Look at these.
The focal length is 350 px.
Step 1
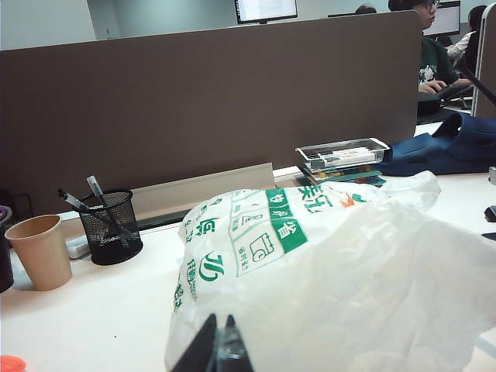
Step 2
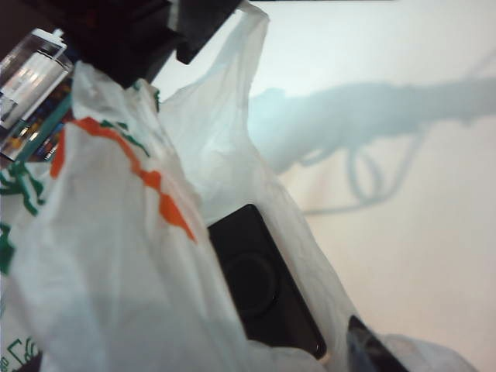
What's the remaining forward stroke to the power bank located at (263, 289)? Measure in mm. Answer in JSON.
{"answer_mm": 148}
